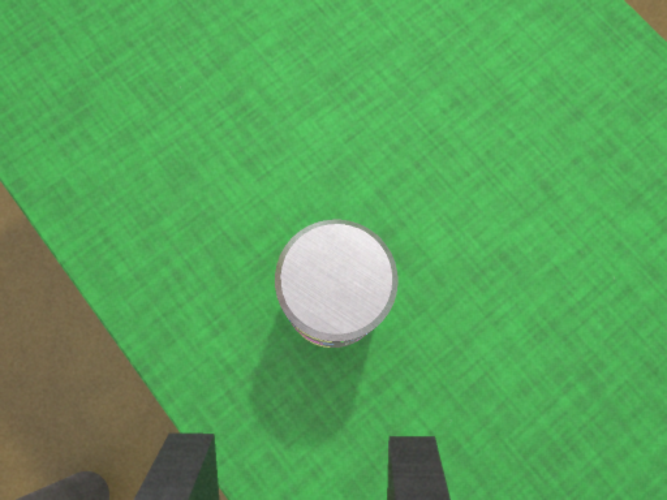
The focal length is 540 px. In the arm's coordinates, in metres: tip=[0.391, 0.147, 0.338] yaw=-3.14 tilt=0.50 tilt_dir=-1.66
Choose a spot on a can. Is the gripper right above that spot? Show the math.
Can: at (335, 281)
Spot straight below the gripper: (316, 399)
Error right in the picture ≈ 0.011 m
Error up in the picture ≈ 0.074 m
Picture right, in the arm's axes = (cos(yaw), sin(yaw)) = (cos(-3.14), sin(-3.14)) = (-1.000, -0.002)
Picture up, in the arm's axes = (-sin(yaw), cos(yaw)) = (0.002, -1.000)
Move = error right * picture right + error up * picture up = 0.011 * (-1.000, -0.002) + 0.074 * (0.002, -1.000) = (-0.011, -0.074) m
New position = tip + move = (0.391, 0.147) + (-0.011, -0.074) = (0.380, 0.073) m
Length of the move = sqrt((-0.011)^2 + (-0.074)^2) = 0.075 m
Lined up (within 0.02 m)? 0.075 >= 0.02, so no
